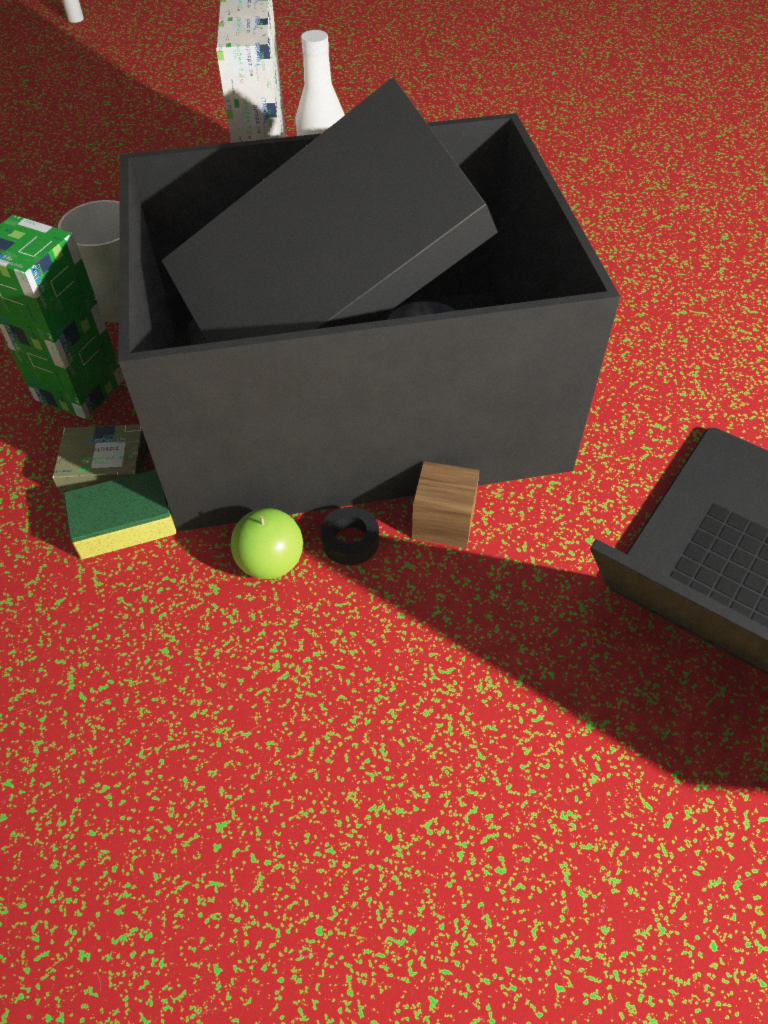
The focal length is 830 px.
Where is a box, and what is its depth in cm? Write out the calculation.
Pixel: (334, 229)
Endpoints: (201, 332), (448, 152)
Span in the image = √((448 − 201)² + (332 − 152)²) = 306 px
Real span ≈ 25.9 cm
Depth = focal length × real span ÷ span in the image = 830 × 25.9 ÷ 306 = 70.3 cm
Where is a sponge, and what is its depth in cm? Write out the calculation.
Pixel: (118, 514)
Endpoints: (68, 527), (166, 501)
Span in the image = √((166 − 68)² + (527 − 501)²) = 101 px
Real span ≈ 9.1 cm
Depth = focal length × real span ÷ span in the image = 830 × 9.1 ÷ 101 = 74.8 cm
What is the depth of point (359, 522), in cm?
79.4
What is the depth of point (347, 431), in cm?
73.7
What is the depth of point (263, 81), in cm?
86.7
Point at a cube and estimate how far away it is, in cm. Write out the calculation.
Pixel: (444, 504)
Endpoints: (437, 542), (450, 465)
Span in the image = √((450 − 437)² + (542 − 465)²) = 78 px
Real span ≈ 7.4 cm
Depth = focal length × real span ÷ span in the image = 830 × 7.4 ÷ 78 = 78.7 cm
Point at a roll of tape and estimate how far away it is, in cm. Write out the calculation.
Pixel: (353, 549)
Endpoints: (321, 536), (378, 536)
Span in the image = 378 − 321 = 57 px
Real span ≈ 5.3 cm
Depth = focal length × real span ÷ span in the image = 830 × 5.3 ÷ 57 = 77.2 cm
